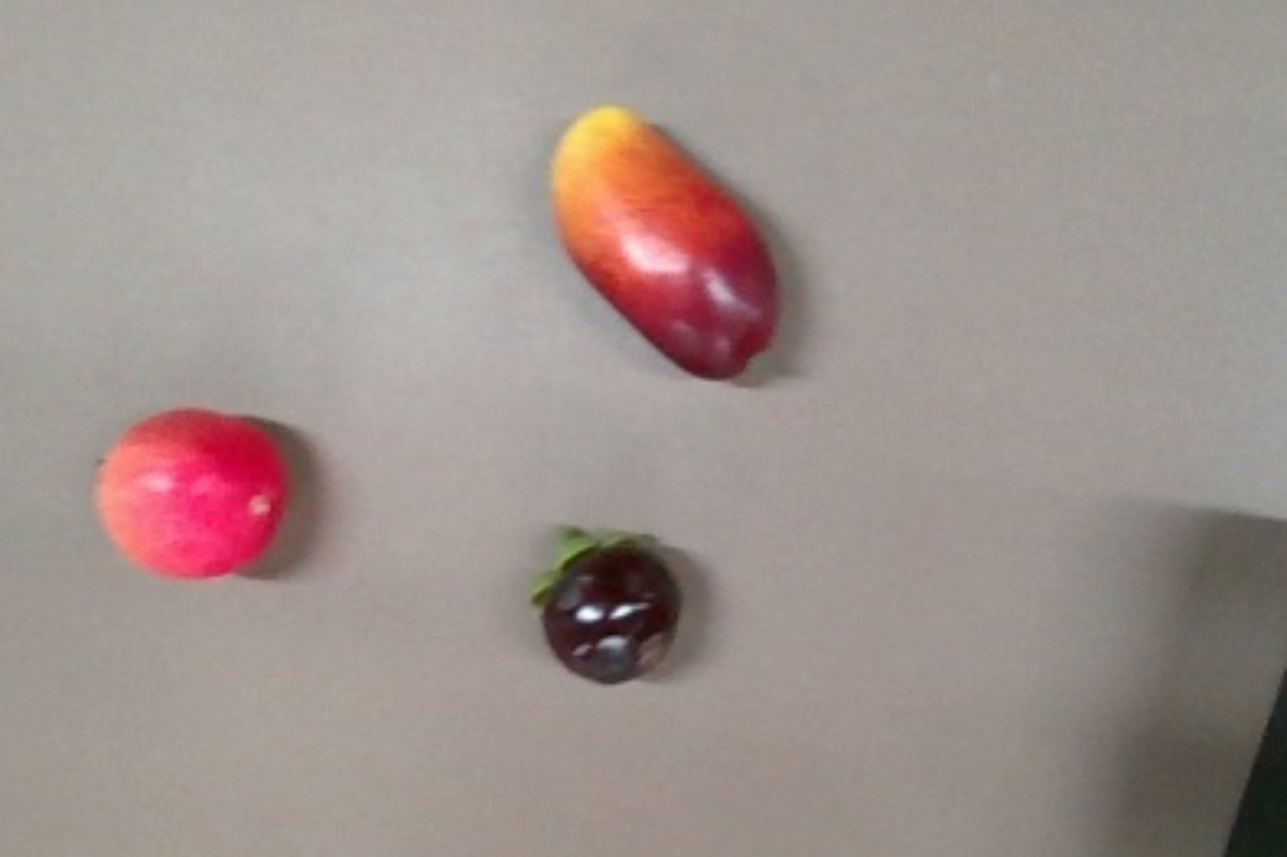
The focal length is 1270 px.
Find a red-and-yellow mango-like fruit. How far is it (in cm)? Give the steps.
Position in the image: (646, 223)
Endpoints: (561, 139), (766, 345)
Size in the image = √((766 - 561)² + (345 - 139)²) = 291 px
Real size ≈ 11.7 cm
Distance from the camera = focal length × real size / size in the image = 1270 × 11.7 / 291 = 51.1 cm
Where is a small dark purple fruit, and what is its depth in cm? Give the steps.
Position in the image: (610, 597)
Endpoints: (598, 682), (614, 537)
Size in the image = √((614 - 598)² + (682 - 537)²) = 146 px
Real size ≈ 6.1 cm
Distance from the camera = focal length × real size / size in the image = 1270 × 6.1 / 146 = 53.1 cm
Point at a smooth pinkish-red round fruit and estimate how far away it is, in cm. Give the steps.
Position in the image: (190, 493)
Endpoints: (96, 493), (285, 493)
Size in the image = 285 - 96 = 189 px
Real size ≈ 8.0 cm
Distance from the camera = focal length × real size / size in the image = 1270 × 8.0 / 189 = 53.8 cm
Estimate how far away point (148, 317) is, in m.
0.604
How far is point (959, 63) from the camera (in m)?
0.512
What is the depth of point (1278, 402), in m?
0.502
